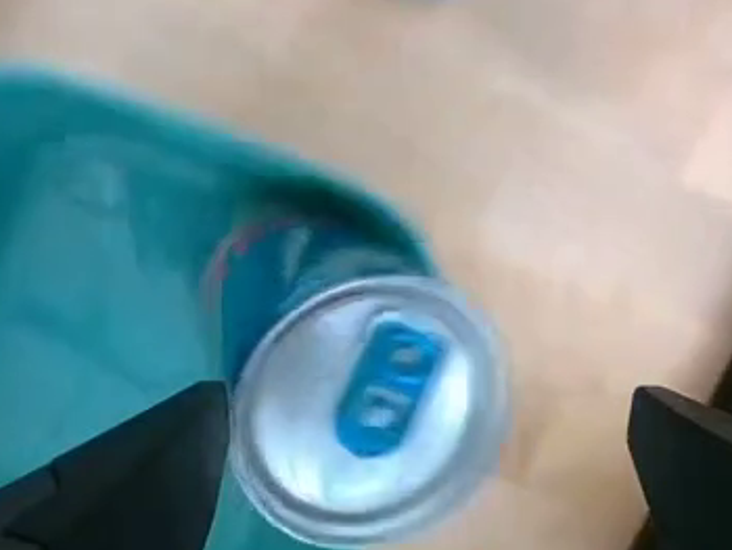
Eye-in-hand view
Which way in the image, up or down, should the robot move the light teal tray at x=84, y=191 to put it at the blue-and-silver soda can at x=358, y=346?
Down.

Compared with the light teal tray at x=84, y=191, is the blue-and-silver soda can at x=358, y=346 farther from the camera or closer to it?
Closer.

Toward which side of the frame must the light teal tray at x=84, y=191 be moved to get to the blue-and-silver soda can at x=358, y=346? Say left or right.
Right.

